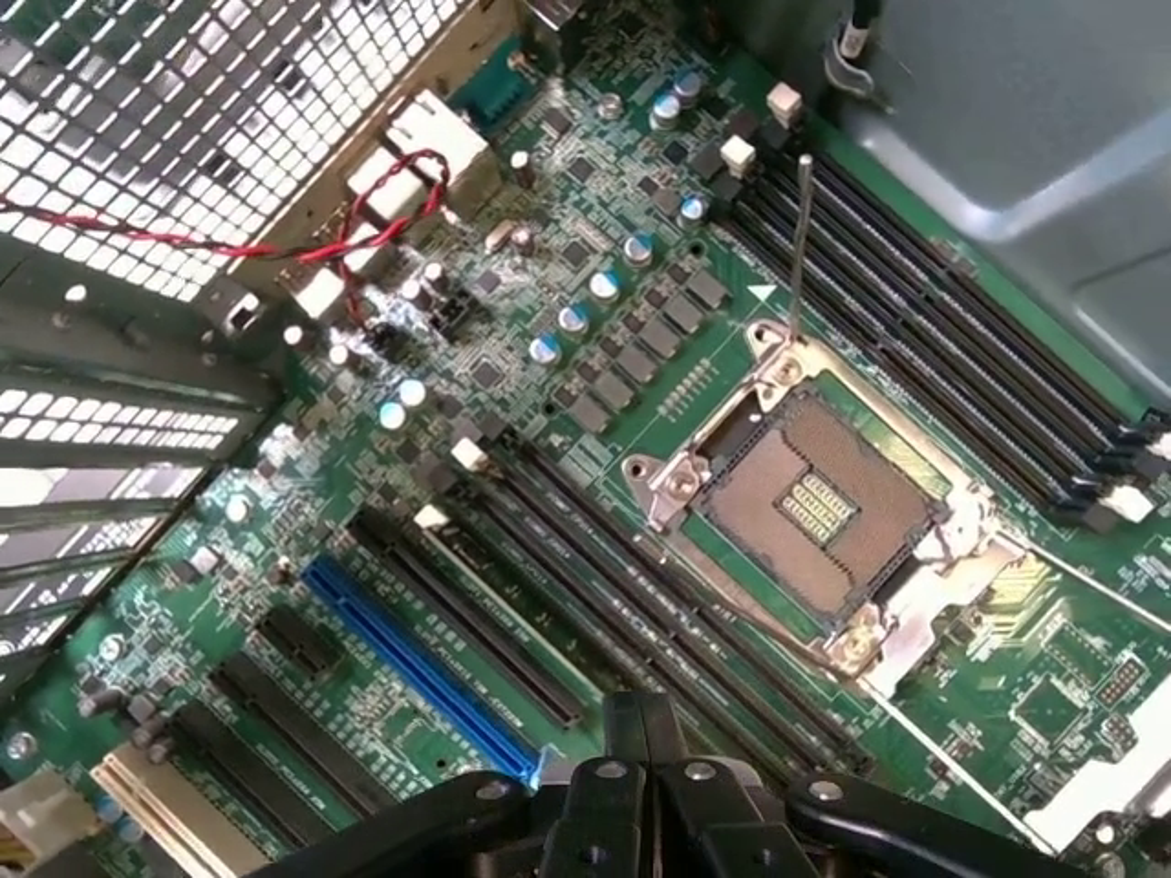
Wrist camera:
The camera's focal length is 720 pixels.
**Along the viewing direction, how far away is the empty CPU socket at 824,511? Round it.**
22 centimeters.

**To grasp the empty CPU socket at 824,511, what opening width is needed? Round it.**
7 centimeters.

